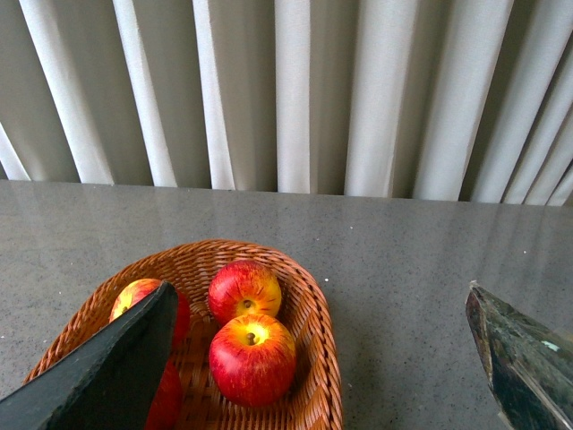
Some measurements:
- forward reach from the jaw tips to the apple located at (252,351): 4 inches.
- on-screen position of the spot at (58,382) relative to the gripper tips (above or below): Below.
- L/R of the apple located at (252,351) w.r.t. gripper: Left.
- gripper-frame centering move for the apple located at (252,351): 1 inch to the left and 6 inches down.
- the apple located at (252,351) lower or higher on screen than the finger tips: Lower.
